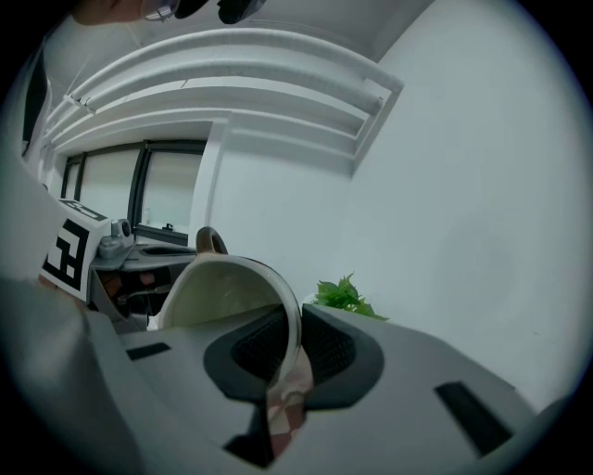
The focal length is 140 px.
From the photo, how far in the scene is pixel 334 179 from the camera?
33.42 inches

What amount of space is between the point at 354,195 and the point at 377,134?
0.367 metres

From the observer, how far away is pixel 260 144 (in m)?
0.739

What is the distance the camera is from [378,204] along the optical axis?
1.943 feet

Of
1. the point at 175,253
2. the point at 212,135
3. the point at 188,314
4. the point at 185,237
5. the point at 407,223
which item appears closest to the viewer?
the point at 188,314

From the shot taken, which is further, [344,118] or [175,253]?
[344,118]

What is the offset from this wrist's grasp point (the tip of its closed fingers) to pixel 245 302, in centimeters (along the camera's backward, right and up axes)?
(-1.1, -4.1, -1.1)

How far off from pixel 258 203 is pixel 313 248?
1.461 feet

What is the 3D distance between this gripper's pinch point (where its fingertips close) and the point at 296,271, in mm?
842

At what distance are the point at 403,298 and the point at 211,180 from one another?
1.069 m

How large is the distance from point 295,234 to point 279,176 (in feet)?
1.191

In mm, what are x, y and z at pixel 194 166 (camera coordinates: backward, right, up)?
(-868, -780, 509)

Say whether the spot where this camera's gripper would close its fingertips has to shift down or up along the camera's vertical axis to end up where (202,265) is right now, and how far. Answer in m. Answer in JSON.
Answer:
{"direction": "up", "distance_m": 0.027}

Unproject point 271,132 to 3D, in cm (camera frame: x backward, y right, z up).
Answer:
(-73.4, -14.9, 61.1)

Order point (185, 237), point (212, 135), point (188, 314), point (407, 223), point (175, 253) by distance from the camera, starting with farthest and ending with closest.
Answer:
1. point (185, 237)
2. point (212, 135)
3. point (407, 223)
4. point (175, 253)
5. point (188, 314)

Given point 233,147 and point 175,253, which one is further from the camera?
point 233,147

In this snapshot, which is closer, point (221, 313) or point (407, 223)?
point (221, 313)

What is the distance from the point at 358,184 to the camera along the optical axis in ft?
2.541

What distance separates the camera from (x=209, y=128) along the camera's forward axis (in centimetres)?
69.4

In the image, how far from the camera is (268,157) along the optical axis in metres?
0.763

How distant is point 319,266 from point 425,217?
0.703 metres

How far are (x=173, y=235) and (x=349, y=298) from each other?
4.202 ft

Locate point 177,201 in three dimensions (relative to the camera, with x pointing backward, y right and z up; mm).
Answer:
(-896, -940, 249)

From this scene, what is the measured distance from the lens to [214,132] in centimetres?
66.2

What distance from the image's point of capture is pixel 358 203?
0.763 m

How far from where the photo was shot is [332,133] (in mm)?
785

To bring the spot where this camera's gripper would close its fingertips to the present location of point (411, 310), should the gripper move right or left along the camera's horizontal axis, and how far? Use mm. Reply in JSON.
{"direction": "right", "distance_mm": 386}
